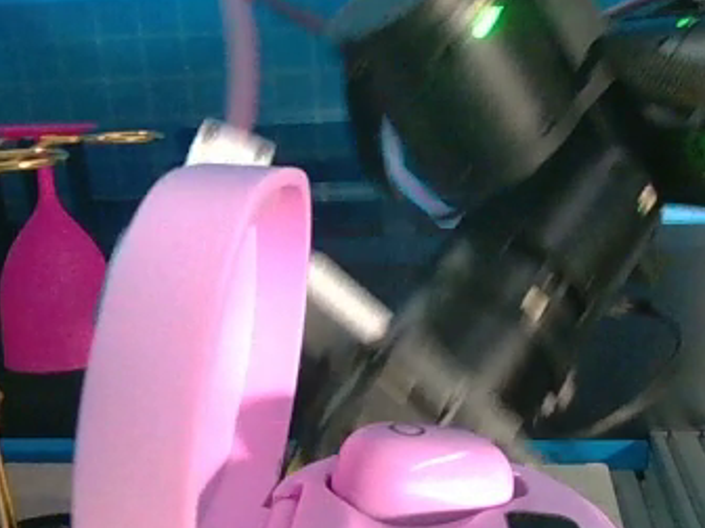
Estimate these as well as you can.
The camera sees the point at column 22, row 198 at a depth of 31.5 in.
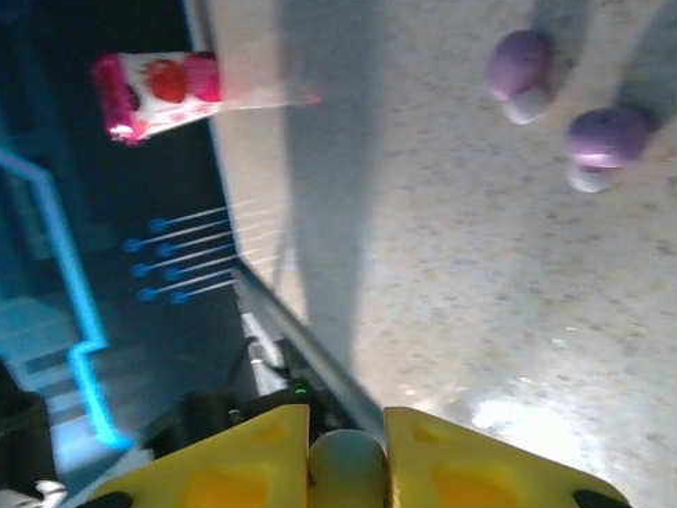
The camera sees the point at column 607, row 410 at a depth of 7.0 in.
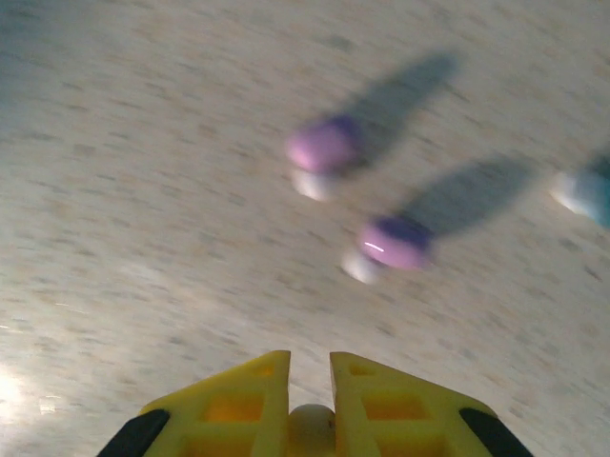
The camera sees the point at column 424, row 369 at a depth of 5.1 in.
